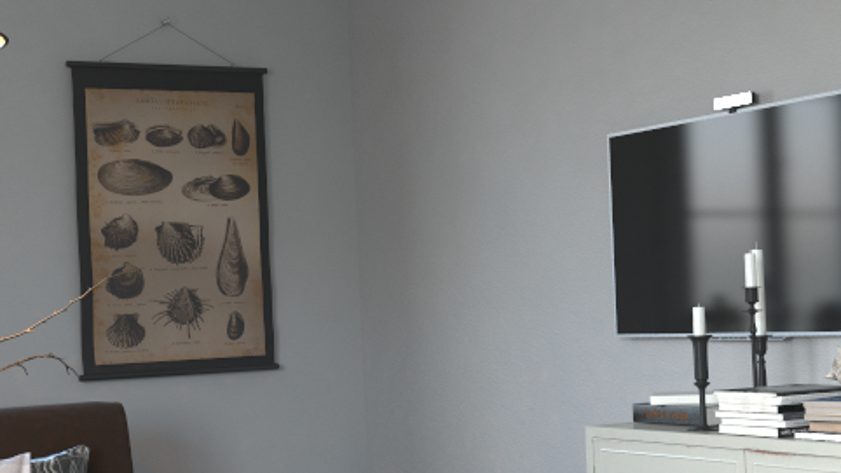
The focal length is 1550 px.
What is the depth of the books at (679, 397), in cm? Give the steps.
Endpoints: (648, 398), (717, 398)
Real size ≈ 18.1 cm
Apparent size = 717 − 648 = 69 px
Depth = focal length × real size / apparent size = 1550 × 18.1 / 69 = 406.6 cm
